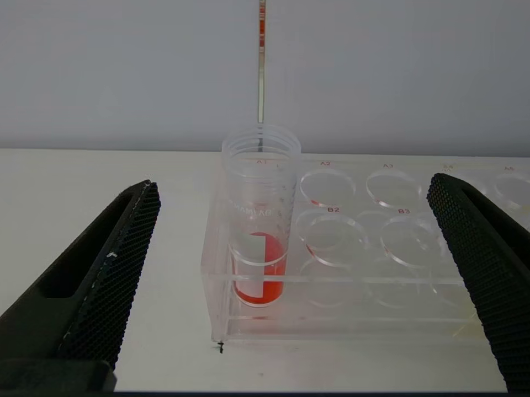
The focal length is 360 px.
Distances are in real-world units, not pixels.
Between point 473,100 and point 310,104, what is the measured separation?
0.142 m

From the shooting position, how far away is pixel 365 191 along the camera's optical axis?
0.792ft

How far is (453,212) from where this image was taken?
109 mm

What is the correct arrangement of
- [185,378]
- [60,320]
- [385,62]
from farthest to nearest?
[385,62] > [185,378] > [60,320]

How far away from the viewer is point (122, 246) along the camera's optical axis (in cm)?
9.3

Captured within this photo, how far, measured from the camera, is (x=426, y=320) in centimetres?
21.6

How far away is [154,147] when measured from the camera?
0.340 meters

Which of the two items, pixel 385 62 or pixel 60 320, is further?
pixel 385 62

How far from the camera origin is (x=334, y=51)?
27.8cm

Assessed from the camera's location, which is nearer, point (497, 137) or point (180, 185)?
point (180, 185)

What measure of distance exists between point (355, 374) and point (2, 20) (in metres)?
0.334

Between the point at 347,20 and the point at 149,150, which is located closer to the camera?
the point at 347,20

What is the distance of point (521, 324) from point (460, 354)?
15.1cm

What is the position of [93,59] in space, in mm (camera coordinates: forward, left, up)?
(280, 134, 108)

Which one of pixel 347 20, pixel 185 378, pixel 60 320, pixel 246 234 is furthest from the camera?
pixel 347 20

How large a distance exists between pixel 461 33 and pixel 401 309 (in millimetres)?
210

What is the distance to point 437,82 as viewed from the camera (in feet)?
0.977

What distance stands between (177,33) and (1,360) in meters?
0.257

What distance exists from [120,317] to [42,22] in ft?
0.860

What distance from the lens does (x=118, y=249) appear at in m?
0.091

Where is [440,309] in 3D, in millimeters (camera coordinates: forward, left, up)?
(220, -109, -69)

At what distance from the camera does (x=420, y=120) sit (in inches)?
12.74

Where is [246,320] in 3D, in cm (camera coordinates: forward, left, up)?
(21.4, 1.1, -7.3)
